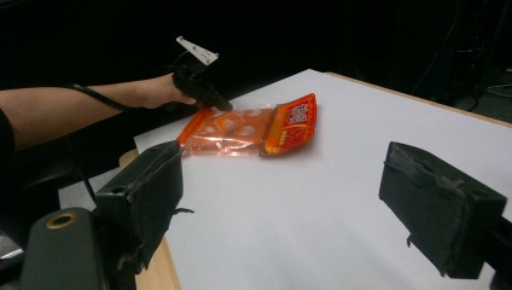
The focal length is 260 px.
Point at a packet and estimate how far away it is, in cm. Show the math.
Location: (263, 131)
Edges: (178, 140), (314, 121)
Span in the image = sqrt((314 - 178)^2 + (140 - 121)^2) = 137 px
Physical span: about 26.8 cm
Distance = focal length * physical span / span in the image = 260 * 26.8 / 137 = 50.9 cm
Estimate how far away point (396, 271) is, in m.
0.25
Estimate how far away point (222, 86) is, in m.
1.36
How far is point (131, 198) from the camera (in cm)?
6.3
